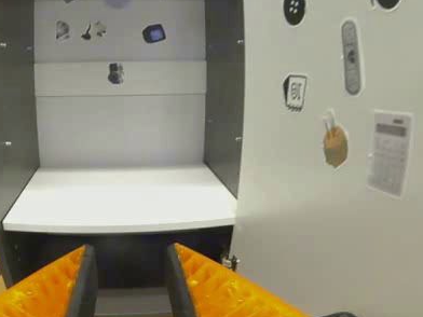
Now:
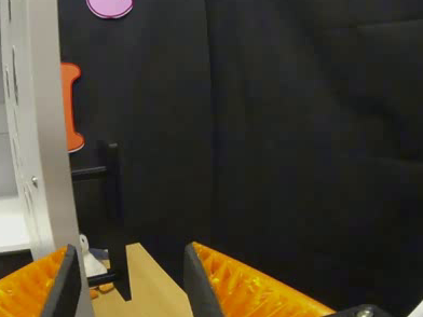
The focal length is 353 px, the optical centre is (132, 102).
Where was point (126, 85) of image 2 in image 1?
hidden
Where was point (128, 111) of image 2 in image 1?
hidden
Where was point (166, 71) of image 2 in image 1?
hidden
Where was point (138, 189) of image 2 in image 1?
hidden
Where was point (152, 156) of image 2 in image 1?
hidden
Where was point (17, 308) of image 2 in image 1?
on the gripper
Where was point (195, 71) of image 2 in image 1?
hidden
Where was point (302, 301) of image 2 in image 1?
on the gripper
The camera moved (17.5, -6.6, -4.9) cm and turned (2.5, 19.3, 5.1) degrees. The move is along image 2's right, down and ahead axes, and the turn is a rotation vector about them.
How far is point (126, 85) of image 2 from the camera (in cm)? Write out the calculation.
Match in image 1: hidden, so can't triangulate
Depth: about 120.3 cm
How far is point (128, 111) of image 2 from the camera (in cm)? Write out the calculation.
Match in image 1: hidden, so can't triangulate
Depth: about 121.1 cm
